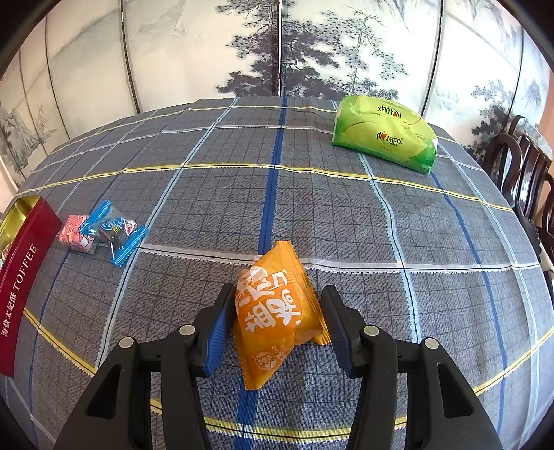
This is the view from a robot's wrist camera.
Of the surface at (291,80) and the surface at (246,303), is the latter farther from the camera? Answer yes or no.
No.
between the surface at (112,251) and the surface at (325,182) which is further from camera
The surface at (325,182).
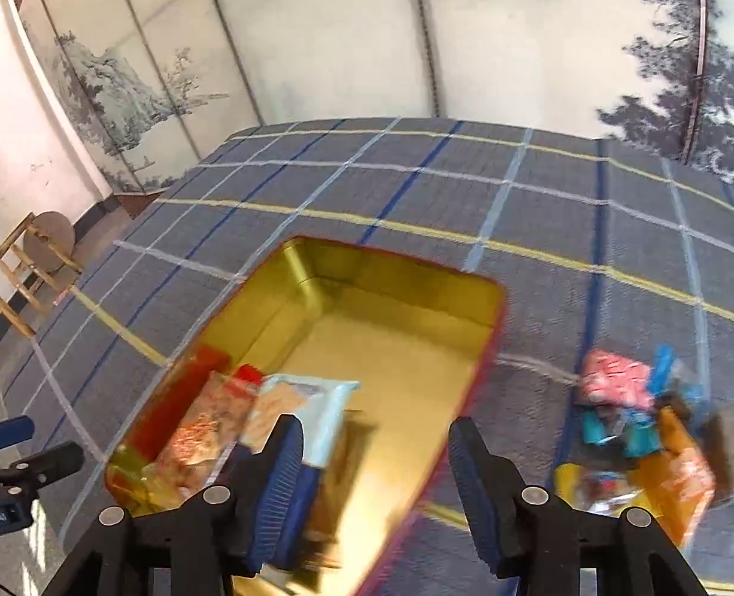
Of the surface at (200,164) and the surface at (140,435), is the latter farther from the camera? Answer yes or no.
No.
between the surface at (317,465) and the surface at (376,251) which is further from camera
The surface at (376,251).
